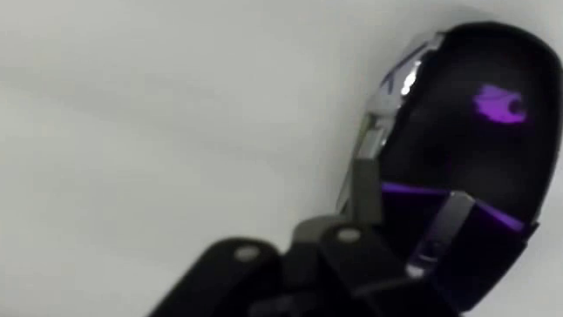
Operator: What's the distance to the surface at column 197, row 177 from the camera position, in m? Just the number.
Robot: 0.254
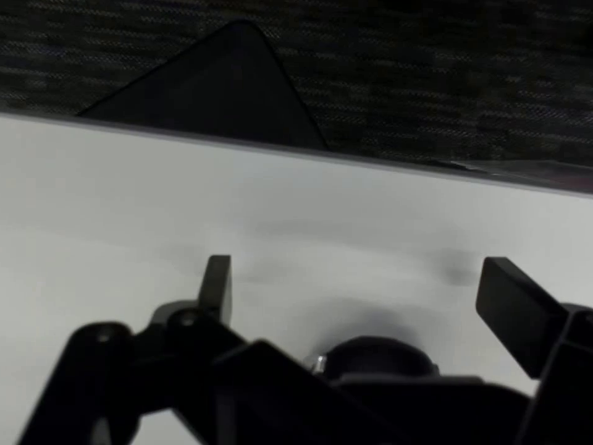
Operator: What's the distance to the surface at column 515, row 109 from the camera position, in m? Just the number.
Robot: 0.982
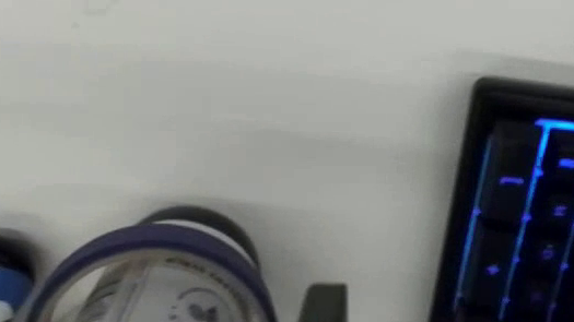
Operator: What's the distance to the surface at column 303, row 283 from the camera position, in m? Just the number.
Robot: 0.345
